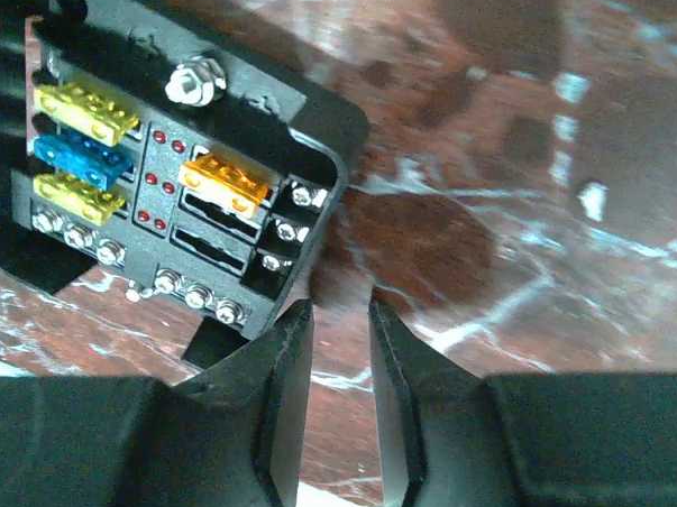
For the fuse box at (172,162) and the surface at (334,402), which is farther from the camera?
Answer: The surface at (334,402).
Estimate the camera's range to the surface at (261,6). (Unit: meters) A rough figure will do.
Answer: 0.11 m.
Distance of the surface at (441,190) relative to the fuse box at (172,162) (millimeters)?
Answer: 71 mm.
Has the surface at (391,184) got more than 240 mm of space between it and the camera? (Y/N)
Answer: N.
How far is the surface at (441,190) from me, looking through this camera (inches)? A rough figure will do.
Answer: 5 in.
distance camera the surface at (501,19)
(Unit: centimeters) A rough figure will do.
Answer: 10 cm.
